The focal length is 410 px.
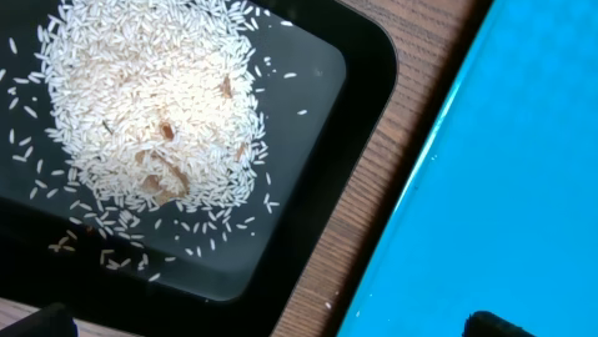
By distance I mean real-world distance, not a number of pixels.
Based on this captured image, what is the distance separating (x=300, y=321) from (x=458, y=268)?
115mm

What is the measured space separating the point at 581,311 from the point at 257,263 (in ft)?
0.849

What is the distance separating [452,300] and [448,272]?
2.2cm

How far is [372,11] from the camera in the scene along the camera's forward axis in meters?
0.230

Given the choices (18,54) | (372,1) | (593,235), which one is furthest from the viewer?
(593,235)

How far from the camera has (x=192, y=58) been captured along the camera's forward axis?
206 mm

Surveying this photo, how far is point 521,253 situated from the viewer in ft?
0.962

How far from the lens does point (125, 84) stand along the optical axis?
200 millimetres

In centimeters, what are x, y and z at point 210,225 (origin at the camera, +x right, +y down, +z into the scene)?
(-5.1, 3.3, 23.1)

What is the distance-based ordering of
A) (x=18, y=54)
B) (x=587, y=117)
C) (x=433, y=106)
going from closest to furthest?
(x=18, y=54), (x=433, y=106), (x=587, y=117)

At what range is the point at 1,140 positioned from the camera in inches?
7.62

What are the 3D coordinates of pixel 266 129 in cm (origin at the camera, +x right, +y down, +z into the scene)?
(-1.8, -2.2, 22.6)

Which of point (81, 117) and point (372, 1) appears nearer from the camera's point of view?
point (81, 117)

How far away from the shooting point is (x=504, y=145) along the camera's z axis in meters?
0.269

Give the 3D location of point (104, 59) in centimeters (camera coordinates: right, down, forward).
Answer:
(-9.6, -5.4, 19.6)

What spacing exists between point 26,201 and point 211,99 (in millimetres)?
112

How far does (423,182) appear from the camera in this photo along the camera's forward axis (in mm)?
260

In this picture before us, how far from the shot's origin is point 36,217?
0.206 metres

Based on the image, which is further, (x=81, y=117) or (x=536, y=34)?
(x=536, y=34)

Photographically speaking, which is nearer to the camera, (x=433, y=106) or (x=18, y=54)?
(x=18, y=54)

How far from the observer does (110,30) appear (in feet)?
0.637

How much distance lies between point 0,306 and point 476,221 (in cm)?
29.6

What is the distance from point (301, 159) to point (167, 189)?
0.077m
